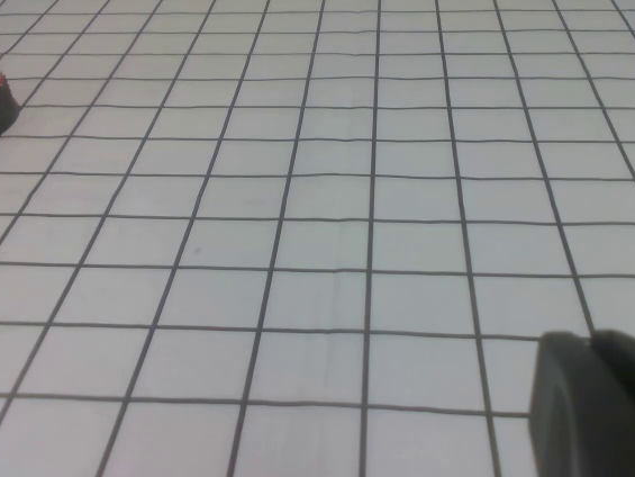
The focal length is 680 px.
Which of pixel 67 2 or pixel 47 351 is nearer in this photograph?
pixel 47 351

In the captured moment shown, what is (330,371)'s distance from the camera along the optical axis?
0.903ft

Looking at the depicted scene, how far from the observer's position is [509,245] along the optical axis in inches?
12.94

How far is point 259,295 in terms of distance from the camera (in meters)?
0.311

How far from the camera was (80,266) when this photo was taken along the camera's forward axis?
33.4 cm

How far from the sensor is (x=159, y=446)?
253mm

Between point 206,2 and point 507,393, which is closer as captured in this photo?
point 507,393

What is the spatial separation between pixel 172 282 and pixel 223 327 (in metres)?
0.040

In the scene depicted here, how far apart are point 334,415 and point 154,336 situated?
3.49 inches

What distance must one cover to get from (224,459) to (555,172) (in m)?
0.237

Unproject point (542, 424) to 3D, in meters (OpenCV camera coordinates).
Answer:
(0.036, 0.030, 0.110)

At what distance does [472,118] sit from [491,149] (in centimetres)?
3.6

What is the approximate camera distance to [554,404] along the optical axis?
0.100 metres

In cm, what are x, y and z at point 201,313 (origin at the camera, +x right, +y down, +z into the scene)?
(-5.2, 3.4, 30.4)

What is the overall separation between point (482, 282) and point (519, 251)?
0.030 metres

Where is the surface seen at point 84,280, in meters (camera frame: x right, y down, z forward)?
(-0.111, 0.020, 0.326)

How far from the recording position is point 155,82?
47.7cm

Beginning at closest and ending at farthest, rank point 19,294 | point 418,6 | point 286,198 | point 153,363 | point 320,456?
point 320,456, point 153,363, point 19,294, point 286,198, point 418,6

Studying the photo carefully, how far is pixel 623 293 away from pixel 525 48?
9.70 inches

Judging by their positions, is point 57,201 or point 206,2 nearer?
point 57,201

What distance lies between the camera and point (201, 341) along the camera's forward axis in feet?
0.958

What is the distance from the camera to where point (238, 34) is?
53.1 cm

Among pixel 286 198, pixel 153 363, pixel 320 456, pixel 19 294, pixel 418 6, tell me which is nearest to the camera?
pixel 320 456
